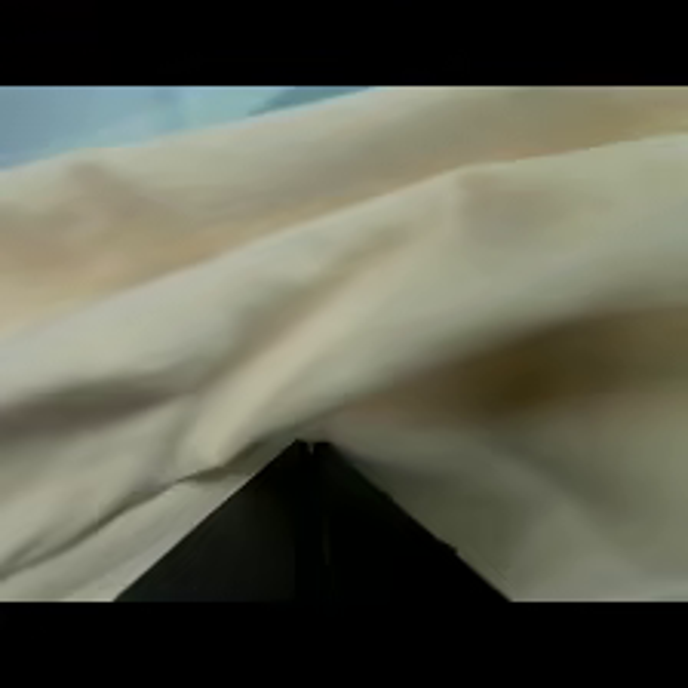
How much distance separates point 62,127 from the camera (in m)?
0.17

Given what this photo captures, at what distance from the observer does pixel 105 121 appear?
0.17 m

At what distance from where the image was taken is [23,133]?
162mm

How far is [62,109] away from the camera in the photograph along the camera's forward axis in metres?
0.17

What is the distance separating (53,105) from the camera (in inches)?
6.44
